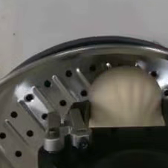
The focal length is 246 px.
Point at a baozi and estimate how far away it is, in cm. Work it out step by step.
Location: (125, 96)
Endpoints: (89, 97), (161, 96)
Apparent span = sqrt((161 - 89)**2 + (97 - 96)**2) = 72 px
Actual span ~ 7.1 cm
Depth = focal length * actual span / apparent span = 246 * 7.1 / 72 = 24.3 cm
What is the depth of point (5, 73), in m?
0.382
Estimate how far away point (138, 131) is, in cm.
16.6
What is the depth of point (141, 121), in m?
0.231
